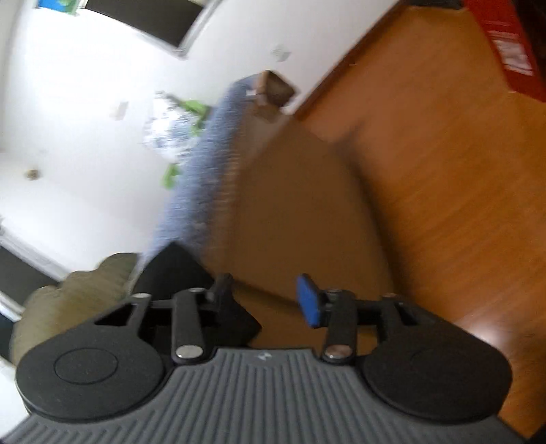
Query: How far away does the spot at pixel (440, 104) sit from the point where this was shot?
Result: 64.5 cm
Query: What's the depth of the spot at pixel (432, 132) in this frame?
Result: 64.7 cm
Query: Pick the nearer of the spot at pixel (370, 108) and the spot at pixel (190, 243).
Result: the spot at pixel (190, 243)
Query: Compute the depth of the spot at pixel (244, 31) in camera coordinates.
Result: 116.7 cm
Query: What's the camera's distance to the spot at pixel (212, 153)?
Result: 39.9 cm
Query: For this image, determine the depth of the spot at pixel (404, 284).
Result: 55.1 cm
